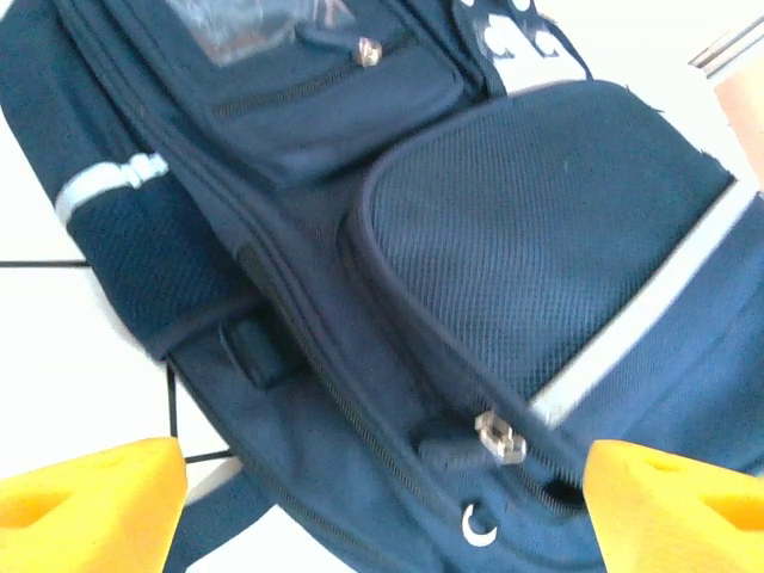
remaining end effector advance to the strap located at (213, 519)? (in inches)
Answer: 2.8 in.
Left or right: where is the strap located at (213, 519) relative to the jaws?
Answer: Left.
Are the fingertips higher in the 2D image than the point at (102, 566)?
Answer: Yes.
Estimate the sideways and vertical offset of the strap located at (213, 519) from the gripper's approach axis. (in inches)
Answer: Left: 3.0 in, then down: 4.4 in.
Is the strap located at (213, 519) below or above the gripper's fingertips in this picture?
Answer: Below.
